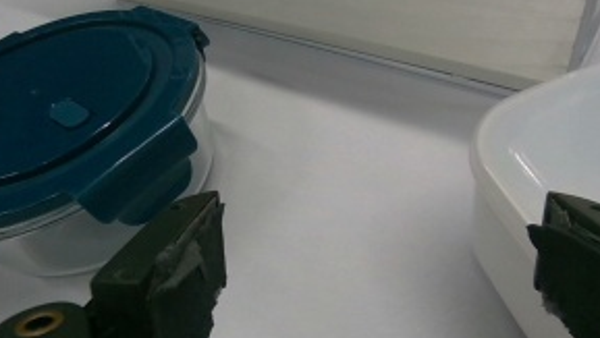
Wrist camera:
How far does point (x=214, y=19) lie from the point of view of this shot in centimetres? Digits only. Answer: 37.4
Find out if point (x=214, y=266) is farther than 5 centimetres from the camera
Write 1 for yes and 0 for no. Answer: 1
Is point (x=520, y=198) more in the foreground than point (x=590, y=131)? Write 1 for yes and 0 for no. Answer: 1
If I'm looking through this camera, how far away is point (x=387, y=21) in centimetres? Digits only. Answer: 30.2
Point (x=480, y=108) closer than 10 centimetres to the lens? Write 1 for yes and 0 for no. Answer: 0
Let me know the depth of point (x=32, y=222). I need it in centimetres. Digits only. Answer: 17.1
